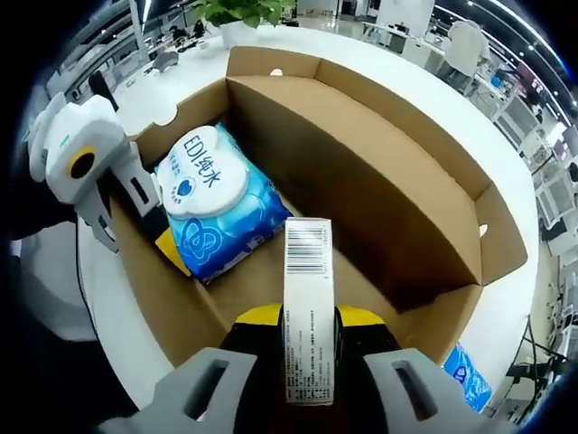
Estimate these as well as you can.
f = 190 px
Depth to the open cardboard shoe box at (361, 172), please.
Roughly 11.3 cm.
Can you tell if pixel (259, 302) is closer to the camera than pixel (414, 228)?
No.
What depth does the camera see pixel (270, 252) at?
Roughly 17.2 cm.
